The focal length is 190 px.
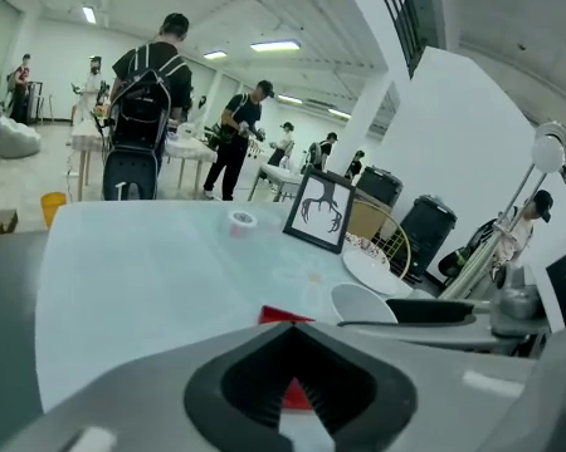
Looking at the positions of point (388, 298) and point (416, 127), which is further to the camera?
point (416, 127)

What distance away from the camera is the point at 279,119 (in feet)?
16.319

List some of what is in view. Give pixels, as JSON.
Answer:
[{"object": "cup", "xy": [362, 305]}]

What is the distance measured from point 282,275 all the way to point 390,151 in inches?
121.70

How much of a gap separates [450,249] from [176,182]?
400.2 centimetres

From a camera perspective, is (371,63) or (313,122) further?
(313,122)

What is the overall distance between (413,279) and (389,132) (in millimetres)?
2219

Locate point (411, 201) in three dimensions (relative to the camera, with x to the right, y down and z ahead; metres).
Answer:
(1.886, -0.366, 2.449)

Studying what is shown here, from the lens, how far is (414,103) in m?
2.241

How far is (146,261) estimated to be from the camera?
0.685 ft

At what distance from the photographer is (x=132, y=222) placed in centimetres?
25.3

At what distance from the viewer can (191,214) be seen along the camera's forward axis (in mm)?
346

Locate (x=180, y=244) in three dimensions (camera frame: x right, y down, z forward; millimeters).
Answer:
(-153, 27, 264)

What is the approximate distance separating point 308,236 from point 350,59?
3.414 metres

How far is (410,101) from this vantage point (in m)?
2.273

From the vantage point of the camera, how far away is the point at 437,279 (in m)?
2.280

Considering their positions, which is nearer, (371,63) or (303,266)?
(303,266)

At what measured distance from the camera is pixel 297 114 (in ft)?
15.998
